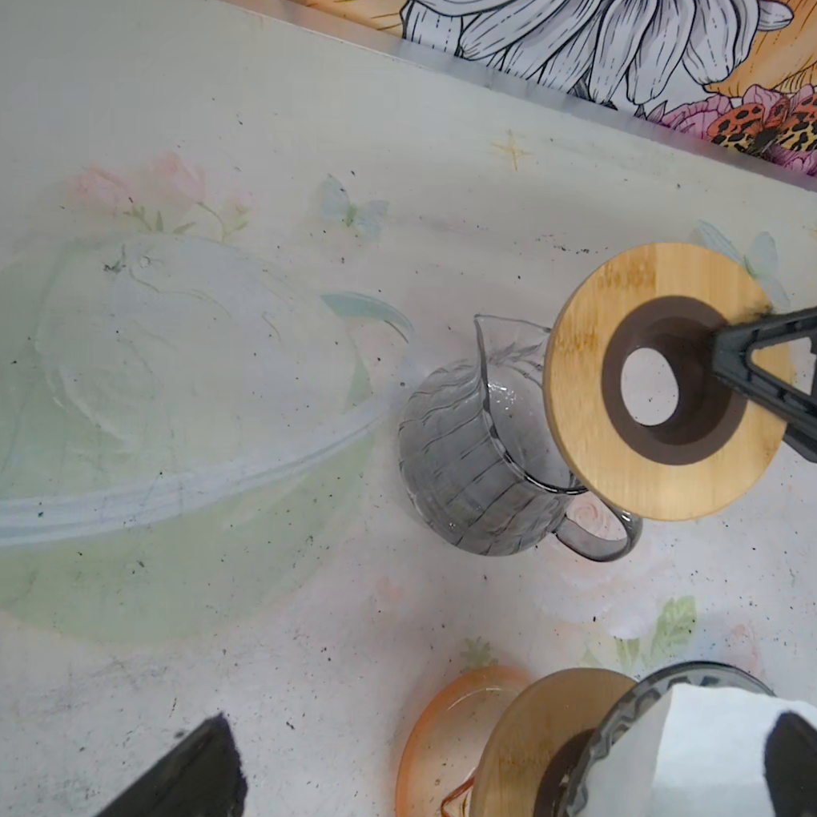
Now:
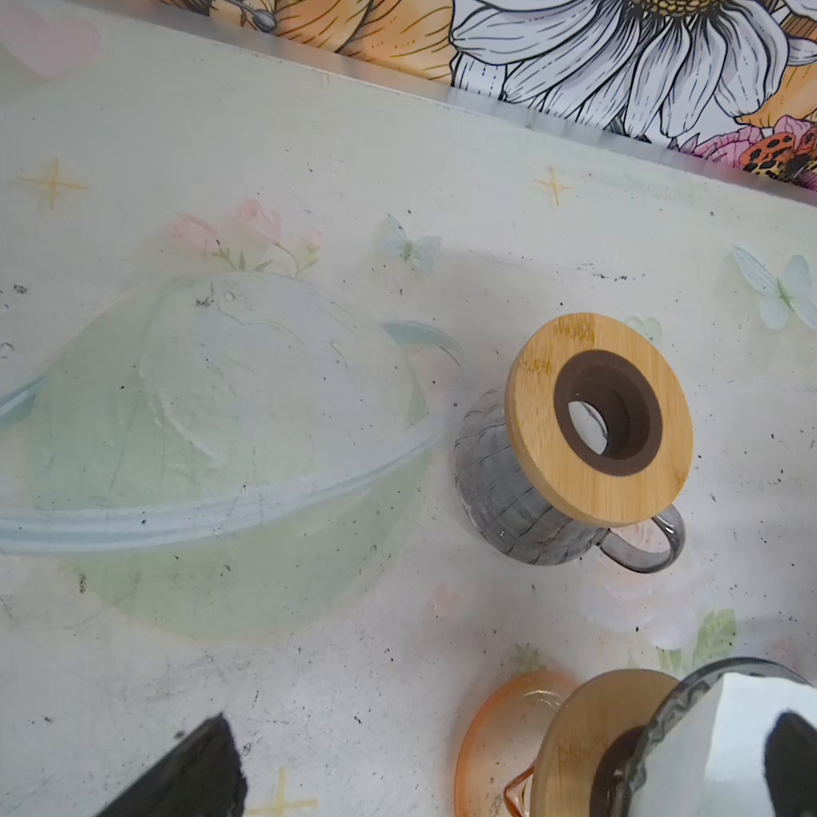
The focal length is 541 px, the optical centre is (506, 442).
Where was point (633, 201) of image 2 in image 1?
[596, 170]
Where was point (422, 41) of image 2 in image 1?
out of view
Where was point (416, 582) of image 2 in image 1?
[357, 575]
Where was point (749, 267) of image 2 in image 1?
[715, 242]
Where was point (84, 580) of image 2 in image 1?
out of view
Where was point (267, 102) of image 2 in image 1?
[189, 44]
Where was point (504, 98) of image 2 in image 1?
[460, 54]
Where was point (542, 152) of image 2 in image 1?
[501, 114]
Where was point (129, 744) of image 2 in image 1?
[22, 764]
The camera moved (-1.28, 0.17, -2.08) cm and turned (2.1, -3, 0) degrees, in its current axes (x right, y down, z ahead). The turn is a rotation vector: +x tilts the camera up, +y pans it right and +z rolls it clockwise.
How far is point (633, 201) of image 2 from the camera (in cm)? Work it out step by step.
Same point in image 1: (596, 170)
Lens distortion: small, but non-square pixels can throw off triangulation
Depth ≈ 47.9 cm
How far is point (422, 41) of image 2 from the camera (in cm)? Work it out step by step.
Same point in image 1: out of view, so can't triangulate
Depth ≈ 42.3 cm
